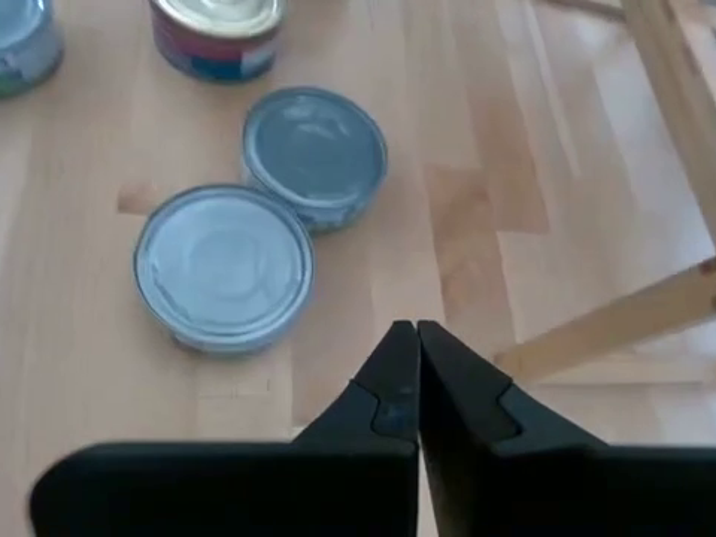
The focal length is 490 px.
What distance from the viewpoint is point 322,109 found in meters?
0.293

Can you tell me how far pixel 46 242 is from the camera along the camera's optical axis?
0.804 feet

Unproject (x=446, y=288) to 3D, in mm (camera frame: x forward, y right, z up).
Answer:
(302, 55, -12)

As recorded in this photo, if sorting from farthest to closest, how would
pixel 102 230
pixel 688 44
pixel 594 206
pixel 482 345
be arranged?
1. pixel 594 206
2. pixel 482 345
3. pixel 102 230
4. pixel 688 44

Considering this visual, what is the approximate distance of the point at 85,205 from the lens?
0.848ft

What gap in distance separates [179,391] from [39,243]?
0.103 meters

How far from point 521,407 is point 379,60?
349 mm

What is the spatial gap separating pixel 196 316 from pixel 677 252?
1.180 feet

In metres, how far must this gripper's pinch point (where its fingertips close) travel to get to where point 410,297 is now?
0.184

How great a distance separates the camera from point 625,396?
1.005 feet

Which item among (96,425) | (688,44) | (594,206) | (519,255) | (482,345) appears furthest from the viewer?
(594,206)

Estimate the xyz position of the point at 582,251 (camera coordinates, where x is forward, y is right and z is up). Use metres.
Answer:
(0.347, 0.162, 0.012)

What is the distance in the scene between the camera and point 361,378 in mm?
77

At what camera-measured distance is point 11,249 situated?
0.784 feet

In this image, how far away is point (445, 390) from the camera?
0.251 ft

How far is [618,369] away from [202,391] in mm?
256

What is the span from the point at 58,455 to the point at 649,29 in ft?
1.012

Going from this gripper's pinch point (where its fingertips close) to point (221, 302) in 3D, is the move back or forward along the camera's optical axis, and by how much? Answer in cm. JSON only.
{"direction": "forward", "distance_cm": 11.7}

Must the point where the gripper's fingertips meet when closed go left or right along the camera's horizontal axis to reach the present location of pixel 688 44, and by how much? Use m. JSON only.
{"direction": "right", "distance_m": 0.112}

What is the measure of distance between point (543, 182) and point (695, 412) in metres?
0.188

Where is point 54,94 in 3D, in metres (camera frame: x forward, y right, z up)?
(0.279, -0.174, 0.100)

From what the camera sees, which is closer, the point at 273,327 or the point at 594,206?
the point at 273,327

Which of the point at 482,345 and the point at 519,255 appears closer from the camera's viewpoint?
the point at 482,345

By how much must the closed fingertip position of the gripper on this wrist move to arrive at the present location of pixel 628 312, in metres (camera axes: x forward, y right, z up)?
(0.093, 0.102, -0.001)

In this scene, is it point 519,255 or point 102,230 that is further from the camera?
point 519,255

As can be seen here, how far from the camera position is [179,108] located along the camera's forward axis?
0.299m

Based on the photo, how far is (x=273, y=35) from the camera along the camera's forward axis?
302 millimetres
